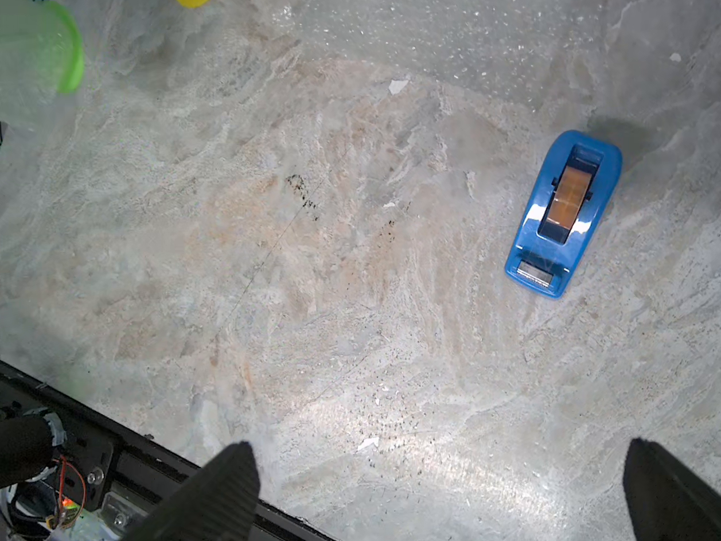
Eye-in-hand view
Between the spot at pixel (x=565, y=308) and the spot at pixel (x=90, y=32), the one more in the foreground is the spot at pixel (x=565, y=308).
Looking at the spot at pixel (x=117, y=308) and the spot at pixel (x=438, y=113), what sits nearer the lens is the spot at pixel (x=438, y=113).
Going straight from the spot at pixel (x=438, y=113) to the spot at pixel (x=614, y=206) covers 0.177 meters.
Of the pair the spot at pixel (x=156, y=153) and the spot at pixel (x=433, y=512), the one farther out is the spot at pixel (x=156, y=153).
